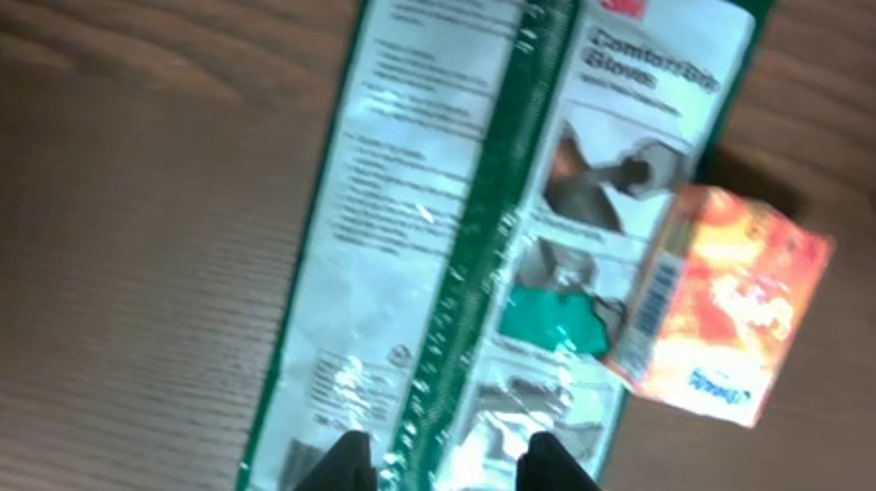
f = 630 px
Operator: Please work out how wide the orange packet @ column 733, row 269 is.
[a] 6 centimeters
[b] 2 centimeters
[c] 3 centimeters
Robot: a
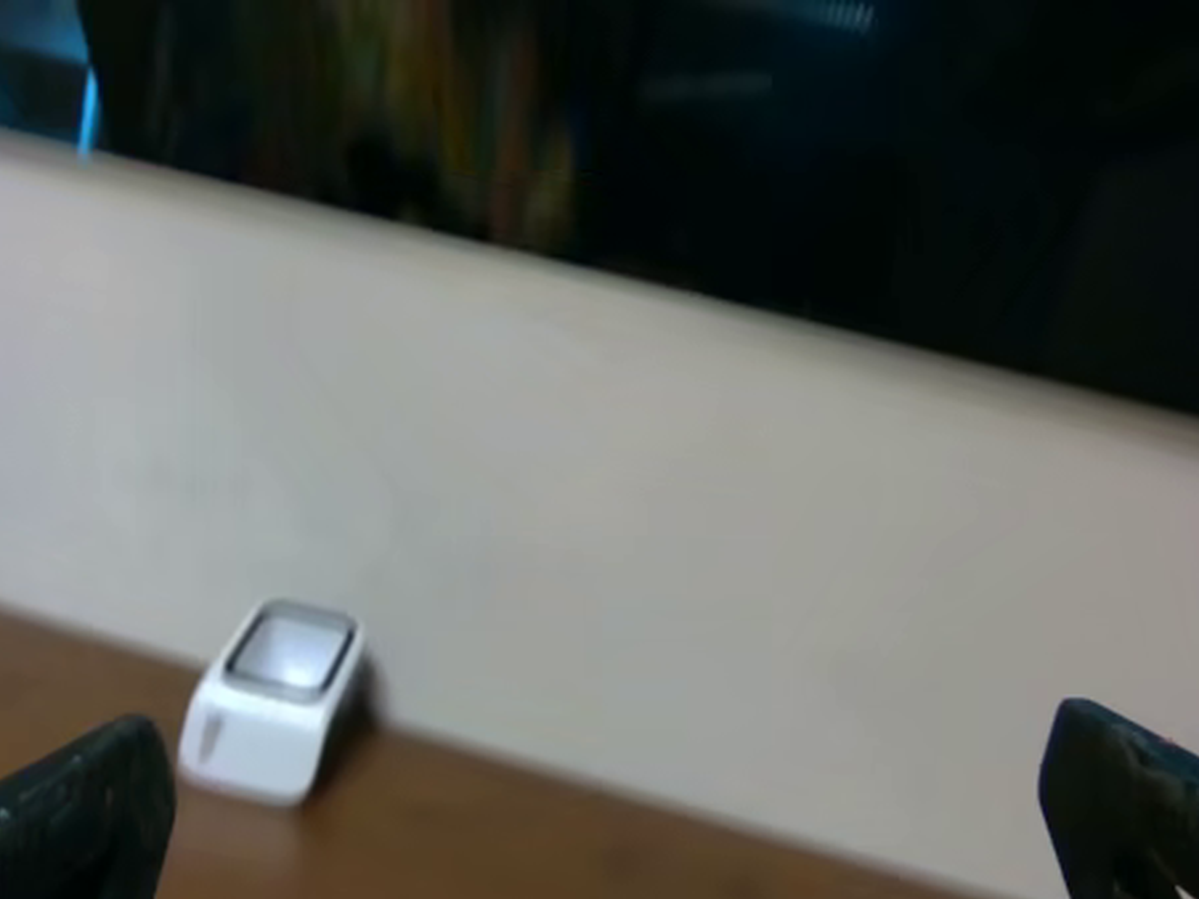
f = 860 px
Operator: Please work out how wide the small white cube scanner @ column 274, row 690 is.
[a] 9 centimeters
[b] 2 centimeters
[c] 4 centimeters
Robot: a
